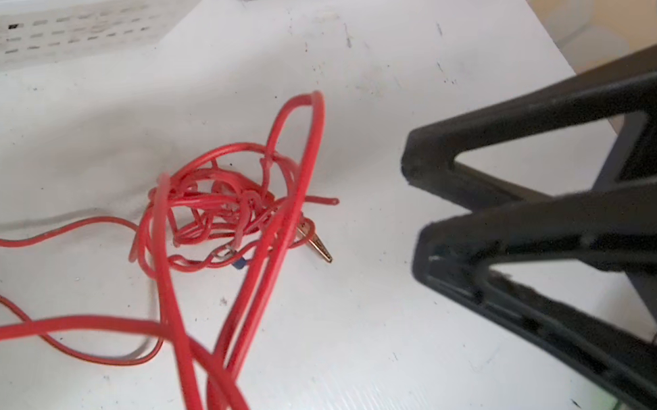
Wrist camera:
What is the Euclidean distance between the surface at <103, 23> and the knot at <222, 209> in inches? Leave out the unit.
4.3
Need to know if the knot at <222, 209> is further from the camera than the surface at <434, 372>.
No.
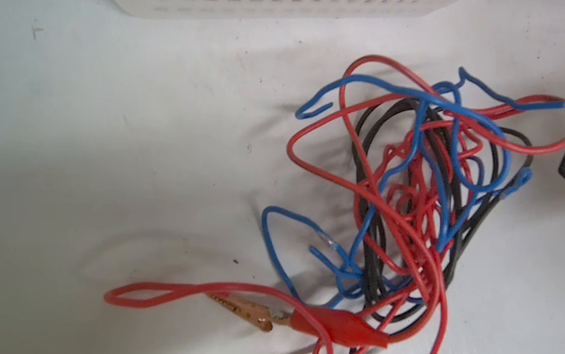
What is the Euclidean distance between the surface at <356, 306> and the surface at <468, 224> in inches? Leave out the unit.
2.8
Need to know if the surface at <534, 67> is further from the camera than the surface at <227, 334>.
Yes.
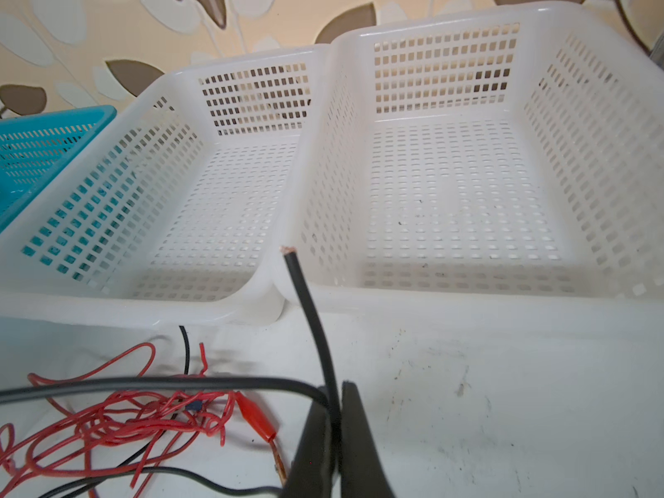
What is the Euclidean distance between the surface at <205, 403> and the red-sleeved metal clip at <255, 414> in inches? Leave out the unit.
1.8
Need to know if the red-sleeved metal clip at <255, 414> is further from the camera than the surface at <163, 177>.
No.
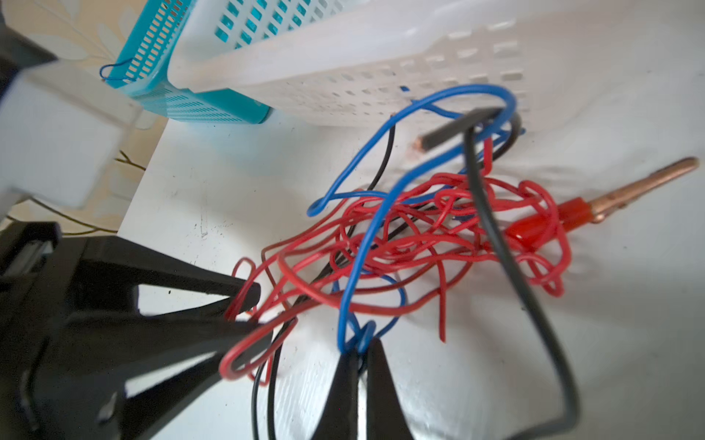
What is the Euclidean distance between the red-sleeved copper clip at <648, 182> and the surface at <416, 400> in inches? Leave out the unit.
5.4
Need to know if the surface at <279, 180> is further from the camera than the red-sleeved copper clip at <648, 182>.
Yes.
